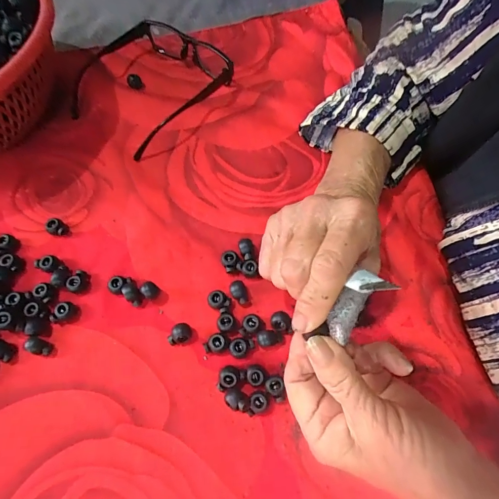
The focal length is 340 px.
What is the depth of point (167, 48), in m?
0.357
